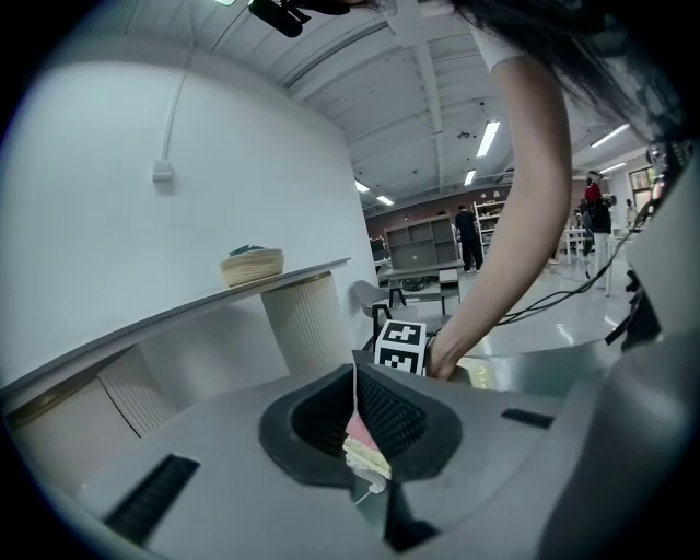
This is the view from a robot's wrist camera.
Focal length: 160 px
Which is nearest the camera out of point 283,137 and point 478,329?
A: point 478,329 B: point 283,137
A

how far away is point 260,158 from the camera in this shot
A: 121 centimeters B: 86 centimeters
B

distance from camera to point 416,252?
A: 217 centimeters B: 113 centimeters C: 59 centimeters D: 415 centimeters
A

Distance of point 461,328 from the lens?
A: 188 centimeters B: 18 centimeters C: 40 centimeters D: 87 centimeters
B

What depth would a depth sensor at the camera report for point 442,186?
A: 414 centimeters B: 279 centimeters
A

